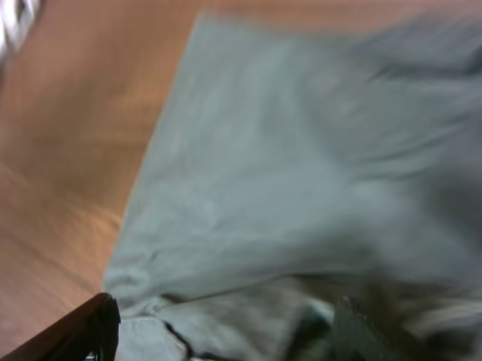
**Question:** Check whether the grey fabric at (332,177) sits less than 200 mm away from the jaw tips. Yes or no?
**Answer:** yes

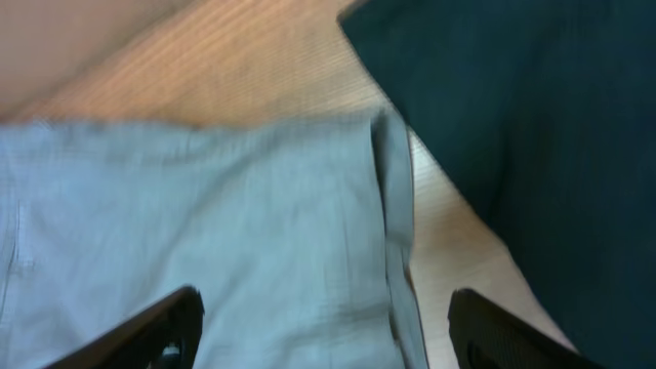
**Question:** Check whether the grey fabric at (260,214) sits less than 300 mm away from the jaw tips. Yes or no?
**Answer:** yes

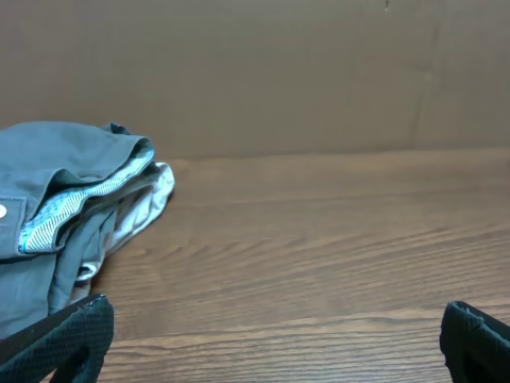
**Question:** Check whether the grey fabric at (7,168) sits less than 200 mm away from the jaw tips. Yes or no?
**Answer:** no

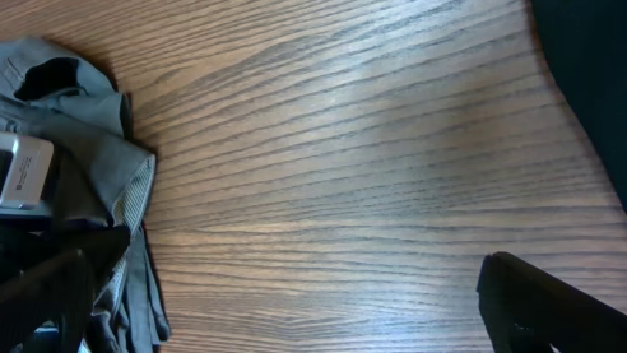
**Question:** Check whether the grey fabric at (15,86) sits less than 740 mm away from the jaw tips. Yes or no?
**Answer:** yes

